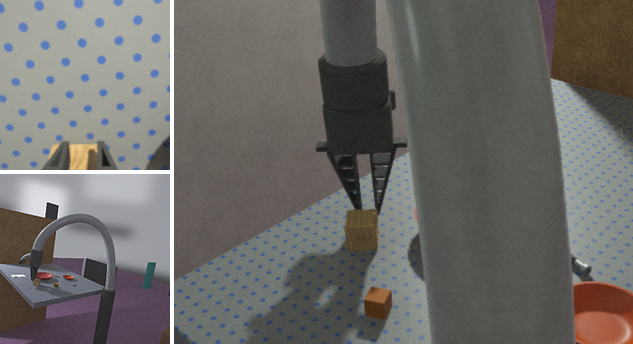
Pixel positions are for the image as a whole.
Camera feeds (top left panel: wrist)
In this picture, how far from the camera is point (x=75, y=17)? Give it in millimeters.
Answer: Around 108 millimeters.
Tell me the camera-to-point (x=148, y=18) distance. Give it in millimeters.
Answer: Around 105 millimeters.
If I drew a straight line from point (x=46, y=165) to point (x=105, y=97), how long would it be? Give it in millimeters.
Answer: Around 54 millimeters.
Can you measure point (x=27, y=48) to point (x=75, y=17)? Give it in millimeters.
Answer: Around 35 millimeters.
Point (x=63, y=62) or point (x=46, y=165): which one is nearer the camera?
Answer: Point (x=46, y=165).
